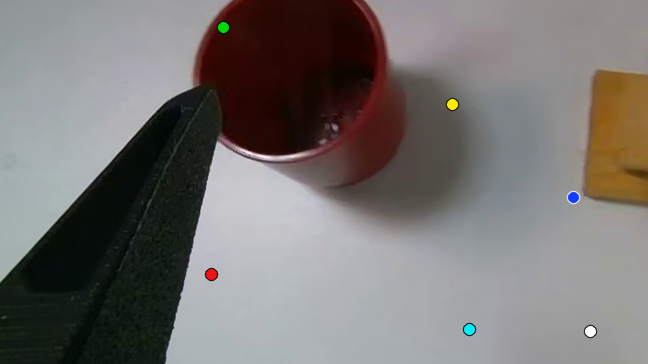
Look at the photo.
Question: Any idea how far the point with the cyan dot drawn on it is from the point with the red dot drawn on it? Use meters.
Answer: approximately 0.139 m

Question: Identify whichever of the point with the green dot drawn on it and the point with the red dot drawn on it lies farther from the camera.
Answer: the point with the red dot drawn on it

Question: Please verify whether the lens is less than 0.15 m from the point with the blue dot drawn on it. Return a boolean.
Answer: false

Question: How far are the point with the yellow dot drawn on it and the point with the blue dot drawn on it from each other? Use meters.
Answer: approximately 0.080 m

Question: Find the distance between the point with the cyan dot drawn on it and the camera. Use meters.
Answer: approximately 0.304 m

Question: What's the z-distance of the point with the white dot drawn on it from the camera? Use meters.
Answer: approximately 0.288 m

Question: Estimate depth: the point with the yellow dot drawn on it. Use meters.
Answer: approximately 0.327 m

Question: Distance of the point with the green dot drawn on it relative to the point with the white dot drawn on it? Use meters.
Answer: approximately 0.222 m

